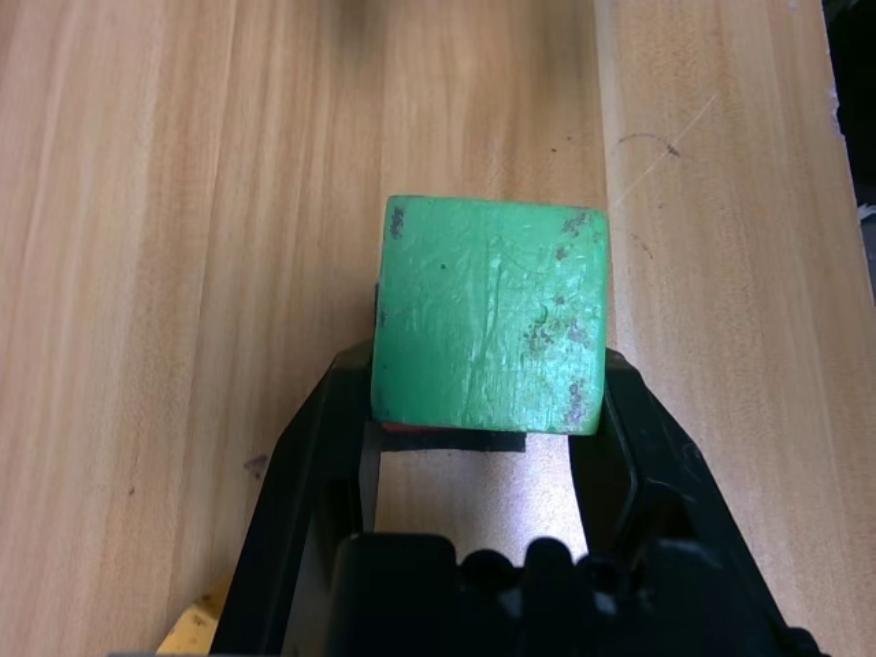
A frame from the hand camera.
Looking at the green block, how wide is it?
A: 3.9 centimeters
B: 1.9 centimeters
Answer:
A
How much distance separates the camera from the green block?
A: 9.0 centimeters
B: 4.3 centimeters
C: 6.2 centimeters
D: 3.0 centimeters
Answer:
A
